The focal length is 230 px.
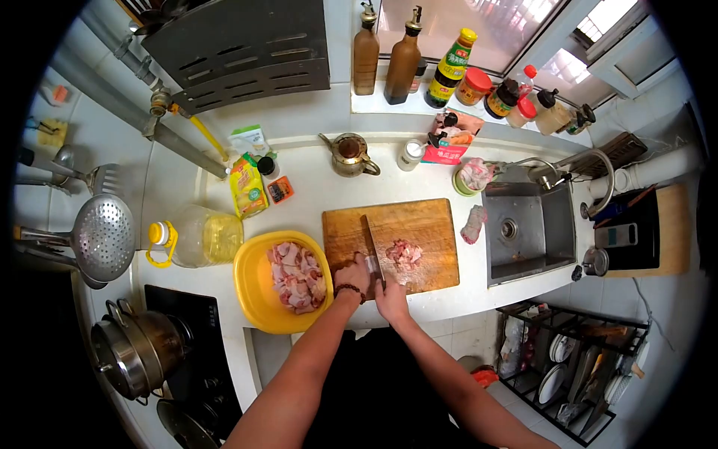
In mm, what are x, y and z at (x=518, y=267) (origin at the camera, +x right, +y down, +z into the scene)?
(727, 228, 897)

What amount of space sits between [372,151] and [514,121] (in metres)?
0.485

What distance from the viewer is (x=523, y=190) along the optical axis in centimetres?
88.2

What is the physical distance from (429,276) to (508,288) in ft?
1.110

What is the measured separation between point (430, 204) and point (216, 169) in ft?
2.243

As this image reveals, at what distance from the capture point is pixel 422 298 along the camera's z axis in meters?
0.666

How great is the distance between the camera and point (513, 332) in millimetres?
1140

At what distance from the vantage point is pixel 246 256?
0.569 meters

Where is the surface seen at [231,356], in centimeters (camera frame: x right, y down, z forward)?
(-47.3, 48.4, 60.6)

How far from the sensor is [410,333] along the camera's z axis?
0.448m

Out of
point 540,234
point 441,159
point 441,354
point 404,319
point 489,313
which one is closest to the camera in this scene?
point 441,354

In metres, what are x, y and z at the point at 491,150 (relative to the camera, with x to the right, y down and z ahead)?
(0.465, -0.253, 0.723)

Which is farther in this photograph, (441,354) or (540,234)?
(540,234)

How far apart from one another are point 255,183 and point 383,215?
1.324ft

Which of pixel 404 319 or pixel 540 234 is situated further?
pixel 540 234

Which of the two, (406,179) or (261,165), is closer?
(261,165)

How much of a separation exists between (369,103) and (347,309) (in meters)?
0.524

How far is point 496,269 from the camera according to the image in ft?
2.934

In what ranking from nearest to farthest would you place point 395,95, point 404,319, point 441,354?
1. point 441,354
2. point 404,319
3. point 395,95

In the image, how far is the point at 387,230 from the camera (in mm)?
666

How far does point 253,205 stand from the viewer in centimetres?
63.0

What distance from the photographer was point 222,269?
0.637m

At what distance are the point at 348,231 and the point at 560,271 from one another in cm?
94.9
